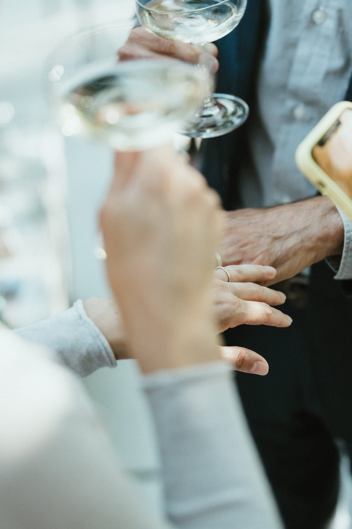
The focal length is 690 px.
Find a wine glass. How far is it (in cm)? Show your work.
Position in the image: (121, 90)
Opposite edges: (48, 71), (195, 110)
Span in pixels = √((195 − 48)² + (110 − 71)²) = 152 px
Real span ≈ 9.3 cm
Distance = focal length × real span / span in pixels = 690 × 9.3 / 152 = 42.2 cm
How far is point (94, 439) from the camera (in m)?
0.355
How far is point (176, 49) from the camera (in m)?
0.489
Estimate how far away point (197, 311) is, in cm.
35.3
